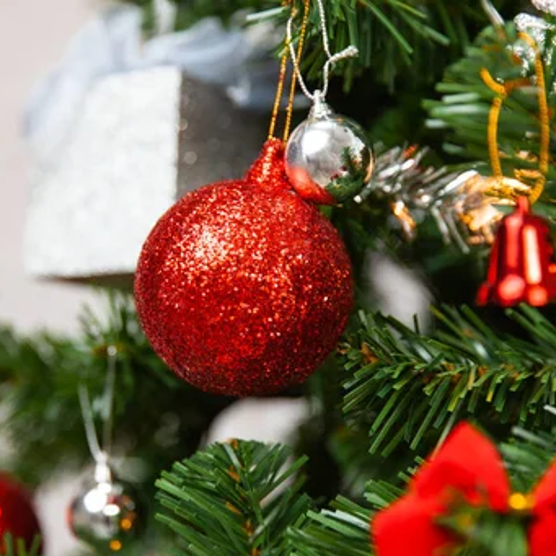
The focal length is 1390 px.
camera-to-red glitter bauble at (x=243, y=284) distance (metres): 0.362
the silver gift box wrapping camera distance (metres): 0.470
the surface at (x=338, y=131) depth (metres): 0.371
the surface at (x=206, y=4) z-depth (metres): 0.507
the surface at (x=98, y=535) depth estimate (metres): 0.498
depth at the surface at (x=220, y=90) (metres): 0.484
